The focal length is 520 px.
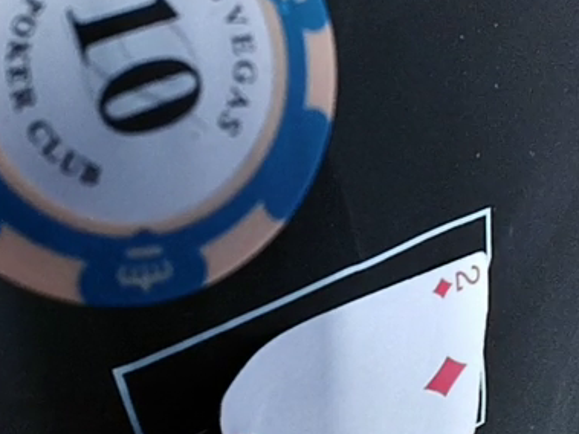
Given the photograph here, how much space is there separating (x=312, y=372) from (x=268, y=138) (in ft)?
0.232

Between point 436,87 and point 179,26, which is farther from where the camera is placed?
point 436,87

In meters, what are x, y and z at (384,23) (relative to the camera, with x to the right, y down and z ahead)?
(0.020, -0.038, 0.097)

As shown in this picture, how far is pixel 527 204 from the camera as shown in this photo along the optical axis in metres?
0.134

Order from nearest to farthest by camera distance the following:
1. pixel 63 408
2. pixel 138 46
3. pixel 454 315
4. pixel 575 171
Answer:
pixel 138 46 < pixel 63 408 < pixel 454 315 < pixel 575 171

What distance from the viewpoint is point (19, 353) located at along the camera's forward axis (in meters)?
0.070

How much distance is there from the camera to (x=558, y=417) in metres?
0.181

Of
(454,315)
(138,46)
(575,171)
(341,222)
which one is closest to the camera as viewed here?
(138,46)

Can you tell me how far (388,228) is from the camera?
10.7 centimetres

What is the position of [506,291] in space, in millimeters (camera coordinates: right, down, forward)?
(61, 21, 137)

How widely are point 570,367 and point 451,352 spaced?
0.085m

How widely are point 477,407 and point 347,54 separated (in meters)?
0.109

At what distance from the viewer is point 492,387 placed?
145 mm

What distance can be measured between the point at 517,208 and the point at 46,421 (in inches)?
4.76

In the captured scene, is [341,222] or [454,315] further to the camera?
[454,315]

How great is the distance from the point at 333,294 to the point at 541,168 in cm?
7.5

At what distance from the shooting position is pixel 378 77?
0.324 ft

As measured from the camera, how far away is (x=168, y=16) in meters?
0.038

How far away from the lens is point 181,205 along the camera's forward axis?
4.2cm

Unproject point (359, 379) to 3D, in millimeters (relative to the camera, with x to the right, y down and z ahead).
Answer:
(16, 36, 112)

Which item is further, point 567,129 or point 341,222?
point 567,129

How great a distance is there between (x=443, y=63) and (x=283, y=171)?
0.076 metres

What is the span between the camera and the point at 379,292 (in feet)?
0.361
